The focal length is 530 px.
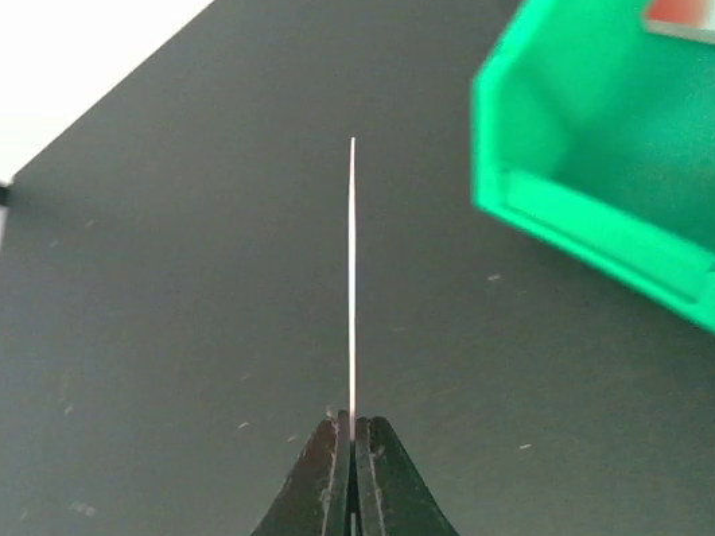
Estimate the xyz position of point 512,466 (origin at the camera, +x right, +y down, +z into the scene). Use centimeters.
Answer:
(7.2, 9.2, 24.7)

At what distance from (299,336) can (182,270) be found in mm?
157

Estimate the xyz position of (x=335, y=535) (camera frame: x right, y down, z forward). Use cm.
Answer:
(-0.3, 3.3, 6.5)

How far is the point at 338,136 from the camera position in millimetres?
374

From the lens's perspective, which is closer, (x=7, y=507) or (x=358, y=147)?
(x=358, y=147)

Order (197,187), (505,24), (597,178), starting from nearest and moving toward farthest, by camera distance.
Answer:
1. (597,178)
2. (505,24)
3. (197,187)

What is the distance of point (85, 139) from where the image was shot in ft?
2.16

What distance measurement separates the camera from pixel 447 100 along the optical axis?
32.3cm

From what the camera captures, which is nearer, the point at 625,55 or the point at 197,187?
the point at 625,55

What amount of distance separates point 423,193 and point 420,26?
0.407 ft

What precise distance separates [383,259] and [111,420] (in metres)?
0.30

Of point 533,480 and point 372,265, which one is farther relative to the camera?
point 372,265

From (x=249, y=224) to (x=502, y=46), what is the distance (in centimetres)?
24.8

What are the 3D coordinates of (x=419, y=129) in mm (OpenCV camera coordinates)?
(39, -87, 331)

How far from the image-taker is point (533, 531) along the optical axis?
23.5cm

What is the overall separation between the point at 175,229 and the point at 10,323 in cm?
35.4

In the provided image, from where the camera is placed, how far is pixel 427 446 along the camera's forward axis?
27.5 centimetres

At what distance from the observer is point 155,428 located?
417 mm

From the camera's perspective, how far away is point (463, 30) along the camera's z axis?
32.9cm

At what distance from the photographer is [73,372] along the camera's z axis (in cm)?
52.3

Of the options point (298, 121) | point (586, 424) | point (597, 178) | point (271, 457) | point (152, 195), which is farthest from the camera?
point (152, 195)

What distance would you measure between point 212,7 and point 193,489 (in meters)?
0.46

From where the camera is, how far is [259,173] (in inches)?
16.47
